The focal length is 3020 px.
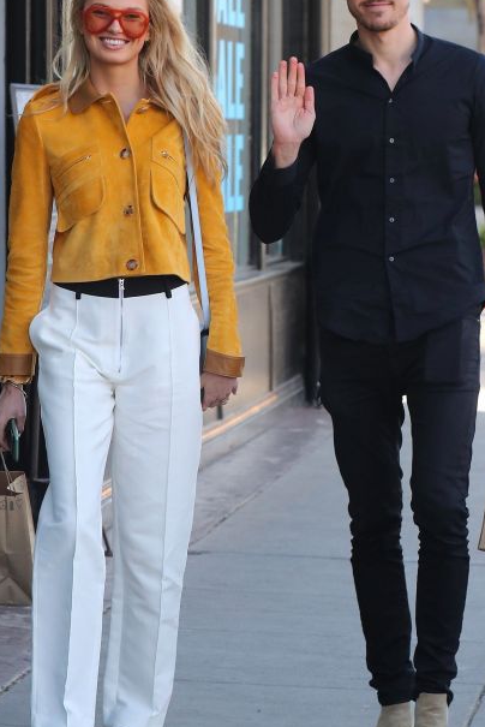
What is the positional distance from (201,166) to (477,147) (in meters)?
0.68

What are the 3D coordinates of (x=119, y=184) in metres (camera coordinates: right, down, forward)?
(-0.29, -0.42, 7.09)

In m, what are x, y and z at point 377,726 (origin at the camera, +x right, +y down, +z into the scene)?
(0.34, 0.90, 7.50)

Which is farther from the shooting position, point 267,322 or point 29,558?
point 267,322

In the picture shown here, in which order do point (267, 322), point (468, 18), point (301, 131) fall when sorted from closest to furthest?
point (301, 131) < point (267, 322) < point (468, 18)

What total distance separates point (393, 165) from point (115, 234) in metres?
0.67

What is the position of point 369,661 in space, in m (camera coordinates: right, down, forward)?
(0.31, 0.74, 7.48)

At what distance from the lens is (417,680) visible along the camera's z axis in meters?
7.31

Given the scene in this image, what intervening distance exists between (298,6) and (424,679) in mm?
11841

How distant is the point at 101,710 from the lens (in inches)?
321

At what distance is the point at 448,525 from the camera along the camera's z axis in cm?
716

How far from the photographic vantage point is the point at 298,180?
23.6 ft

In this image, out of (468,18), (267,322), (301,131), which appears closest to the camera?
(301,131)

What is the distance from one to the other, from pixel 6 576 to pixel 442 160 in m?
1.44

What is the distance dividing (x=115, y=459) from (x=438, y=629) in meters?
0.87

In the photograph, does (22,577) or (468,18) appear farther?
(468,18)

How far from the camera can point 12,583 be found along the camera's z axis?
725 centimetres

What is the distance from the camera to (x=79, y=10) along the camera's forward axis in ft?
23.7

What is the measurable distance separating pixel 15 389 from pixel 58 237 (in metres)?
0.39

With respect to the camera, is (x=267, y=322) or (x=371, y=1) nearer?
(x=371, y=1)

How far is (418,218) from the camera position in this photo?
280 inches

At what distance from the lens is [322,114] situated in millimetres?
7160

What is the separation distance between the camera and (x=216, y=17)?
632 inches
